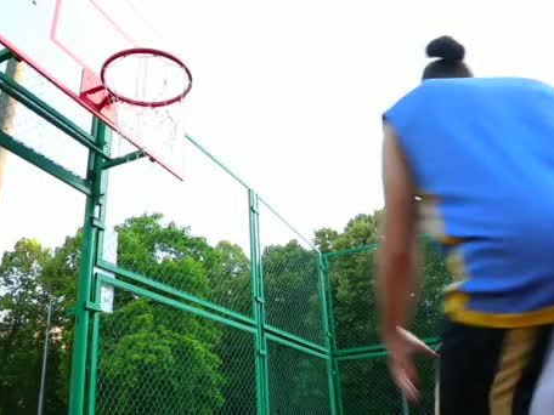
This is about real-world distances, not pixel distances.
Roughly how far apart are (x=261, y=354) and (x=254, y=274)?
0.92m

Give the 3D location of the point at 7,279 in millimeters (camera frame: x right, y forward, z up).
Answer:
(-11774, 23131, -3165)

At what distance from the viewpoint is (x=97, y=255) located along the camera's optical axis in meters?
4.22

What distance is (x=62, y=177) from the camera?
4.18 m

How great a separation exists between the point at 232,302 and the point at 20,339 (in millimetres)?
20378

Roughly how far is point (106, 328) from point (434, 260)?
16.0 feet

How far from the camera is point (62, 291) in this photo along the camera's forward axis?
22.4 metres

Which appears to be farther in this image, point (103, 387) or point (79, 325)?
point (103, 387)

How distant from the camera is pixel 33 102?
3852 millimetres

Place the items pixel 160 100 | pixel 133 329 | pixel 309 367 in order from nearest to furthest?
pixel 160 100
pixel 309 367
pixel 133 329

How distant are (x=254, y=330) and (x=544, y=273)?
5.38m

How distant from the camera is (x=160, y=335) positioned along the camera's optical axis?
8.04 metres

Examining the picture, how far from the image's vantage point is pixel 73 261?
2254 centimetres

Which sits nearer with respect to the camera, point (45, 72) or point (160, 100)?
point (45, 72)

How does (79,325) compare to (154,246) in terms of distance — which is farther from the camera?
(154,246)

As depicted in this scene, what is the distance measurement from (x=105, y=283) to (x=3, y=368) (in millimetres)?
21529

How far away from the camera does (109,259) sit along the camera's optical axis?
14.3 ft

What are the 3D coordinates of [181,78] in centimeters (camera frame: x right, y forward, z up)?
(-83, 469, 113)

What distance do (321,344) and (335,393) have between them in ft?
2.38

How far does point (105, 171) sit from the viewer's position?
4581 mm

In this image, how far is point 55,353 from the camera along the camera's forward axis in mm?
22835

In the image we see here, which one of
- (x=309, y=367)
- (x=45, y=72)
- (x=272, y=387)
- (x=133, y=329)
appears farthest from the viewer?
(x=133, y=329)

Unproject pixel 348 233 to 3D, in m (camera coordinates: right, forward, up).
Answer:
(2.23, 17.15, -0.82)
